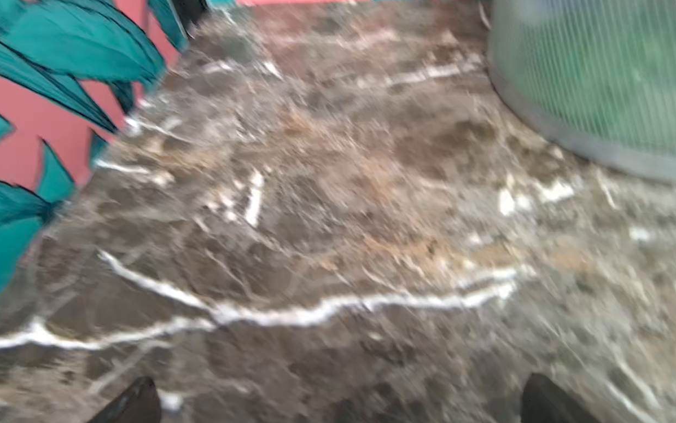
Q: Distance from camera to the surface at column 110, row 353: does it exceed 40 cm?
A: Nope
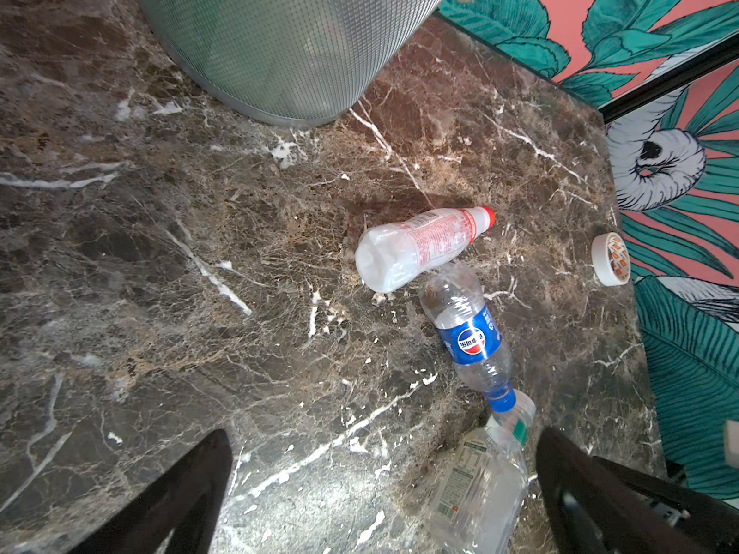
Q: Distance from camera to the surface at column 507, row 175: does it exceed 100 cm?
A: Nope
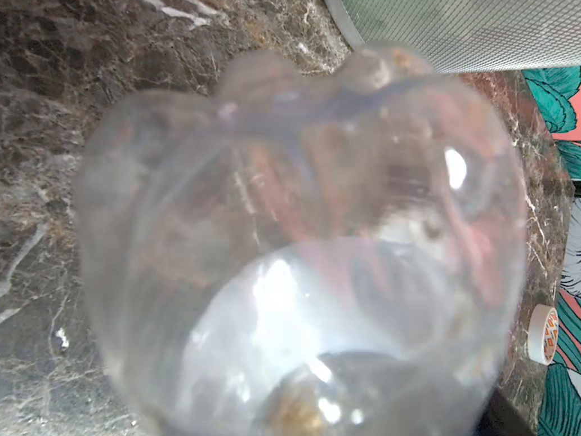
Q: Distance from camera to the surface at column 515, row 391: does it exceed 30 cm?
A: Yep
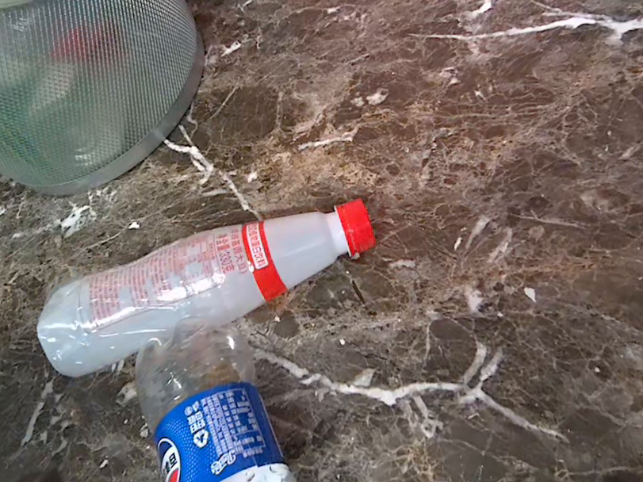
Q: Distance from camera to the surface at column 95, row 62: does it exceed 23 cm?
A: Yep
